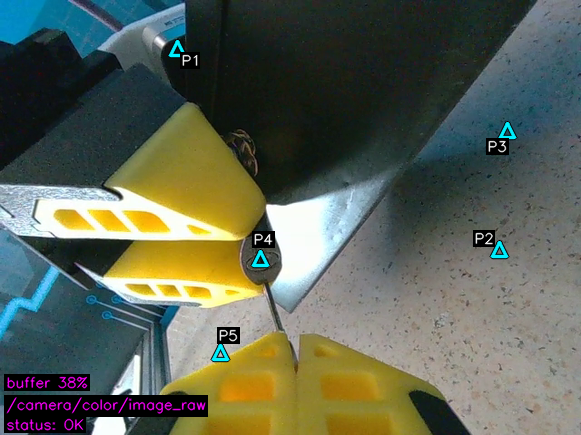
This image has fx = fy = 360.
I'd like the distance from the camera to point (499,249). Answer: 0.206 meters
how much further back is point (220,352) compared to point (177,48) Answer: 0.273 meters
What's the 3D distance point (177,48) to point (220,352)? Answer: 0.362 meters
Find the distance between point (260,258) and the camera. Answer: 0.116 meters
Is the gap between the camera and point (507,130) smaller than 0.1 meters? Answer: no
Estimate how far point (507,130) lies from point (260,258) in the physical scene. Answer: 0.215 meters
